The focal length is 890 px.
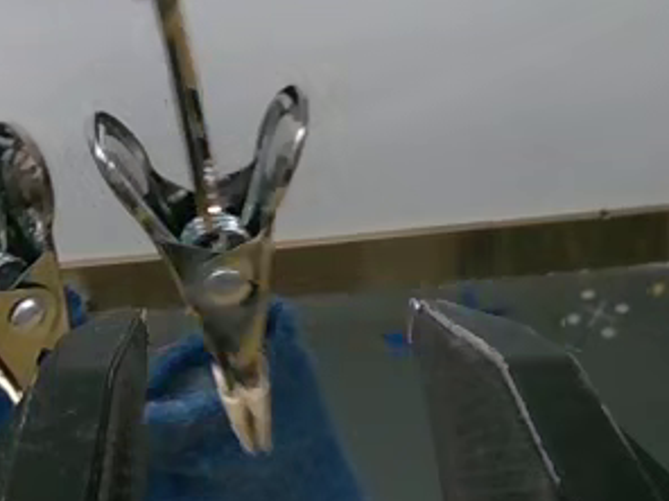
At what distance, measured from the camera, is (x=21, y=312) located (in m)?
0.15

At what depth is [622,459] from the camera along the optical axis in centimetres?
7.4

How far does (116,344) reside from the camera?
0.09 m

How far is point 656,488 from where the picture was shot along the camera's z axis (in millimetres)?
72

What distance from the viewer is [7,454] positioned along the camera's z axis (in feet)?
0.23

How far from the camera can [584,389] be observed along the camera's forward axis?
0.08 meters

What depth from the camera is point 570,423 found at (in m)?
0.08

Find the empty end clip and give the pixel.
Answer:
[209, 231]
